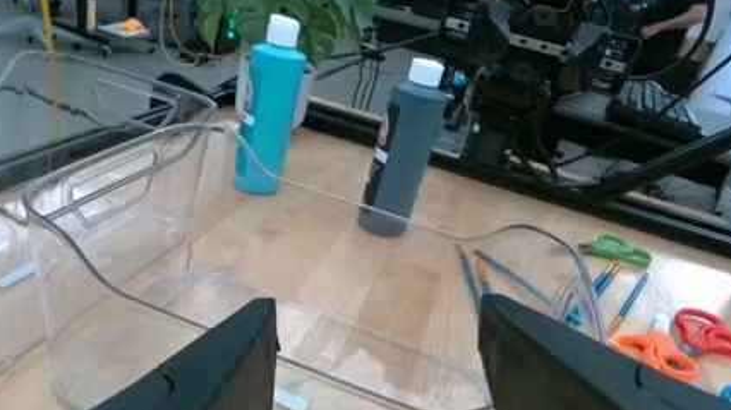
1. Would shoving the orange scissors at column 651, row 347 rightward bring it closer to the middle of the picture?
no
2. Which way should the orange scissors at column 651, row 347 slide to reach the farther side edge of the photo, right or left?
left
